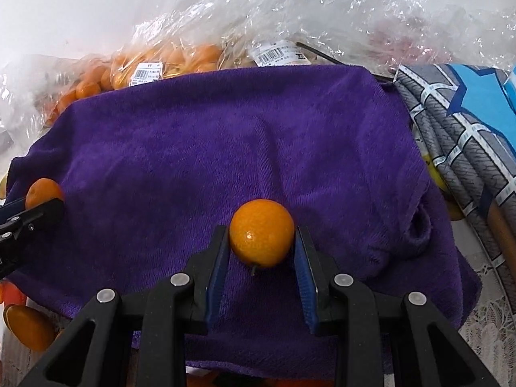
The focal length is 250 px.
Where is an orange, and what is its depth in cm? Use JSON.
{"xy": [262, 227], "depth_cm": 10.9}
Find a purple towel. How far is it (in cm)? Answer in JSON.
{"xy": [155, 164], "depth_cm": 18.7}
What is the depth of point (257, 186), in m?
0.161
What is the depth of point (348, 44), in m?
0.221
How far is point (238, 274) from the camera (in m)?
0.123
